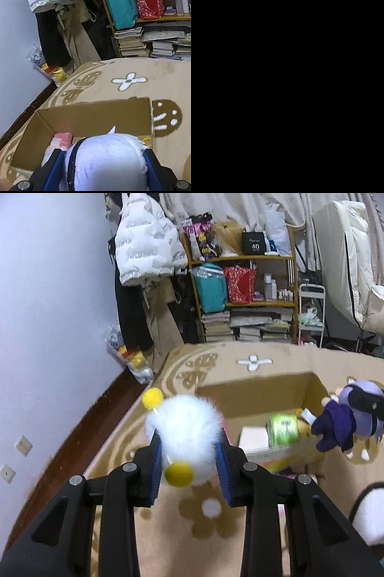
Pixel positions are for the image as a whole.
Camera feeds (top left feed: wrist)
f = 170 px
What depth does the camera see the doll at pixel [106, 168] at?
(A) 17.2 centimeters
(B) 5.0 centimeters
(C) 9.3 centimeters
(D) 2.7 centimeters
(C) 9.3 centimeters
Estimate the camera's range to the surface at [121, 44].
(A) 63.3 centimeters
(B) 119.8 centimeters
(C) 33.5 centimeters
(B) 119.8 centimeters
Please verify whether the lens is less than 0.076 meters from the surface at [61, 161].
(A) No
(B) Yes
(A) No
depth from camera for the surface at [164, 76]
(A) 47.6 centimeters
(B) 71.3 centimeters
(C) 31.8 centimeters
(A) 47.6 centimeters
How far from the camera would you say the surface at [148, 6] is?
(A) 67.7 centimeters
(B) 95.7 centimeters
(B) 95.7 centimeters
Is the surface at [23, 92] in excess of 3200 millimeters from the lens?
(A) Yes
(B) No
(B) No
